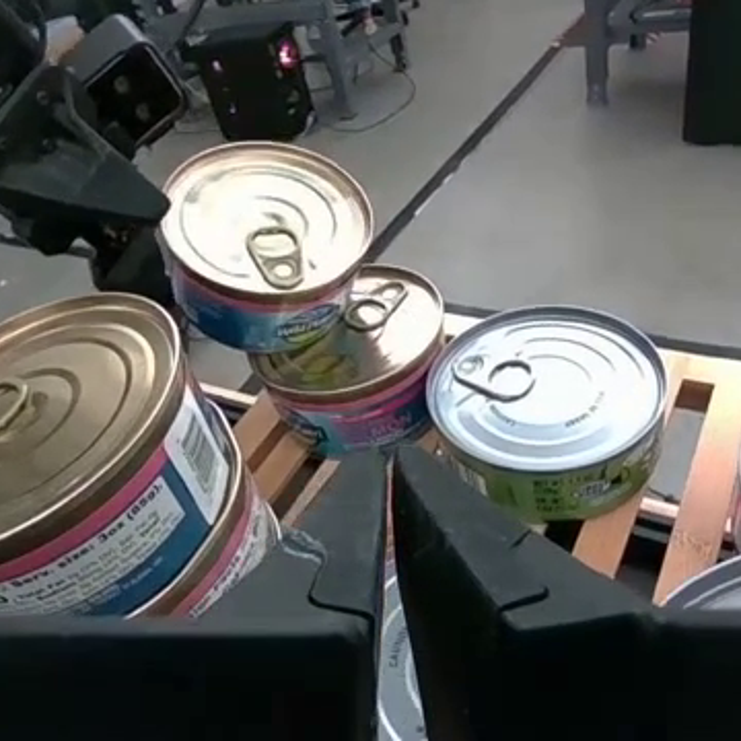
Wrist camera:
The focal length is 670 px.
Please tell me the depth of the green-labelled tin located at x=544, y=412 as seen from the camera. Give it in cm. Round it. Maybe 24 centimeters.
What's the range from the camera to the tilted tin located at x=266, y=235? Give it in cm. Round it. Approximately 25 centimeters.
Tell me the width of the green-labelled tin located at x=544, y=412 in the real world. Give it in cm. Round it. I'd say 8 centimeters.
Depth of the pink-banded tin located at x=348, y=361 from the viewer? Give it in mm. Roughly 266 millimeters.
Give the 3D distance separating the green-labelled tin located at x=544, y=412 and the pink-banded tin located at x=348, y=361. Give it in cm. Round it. 8 centimeters
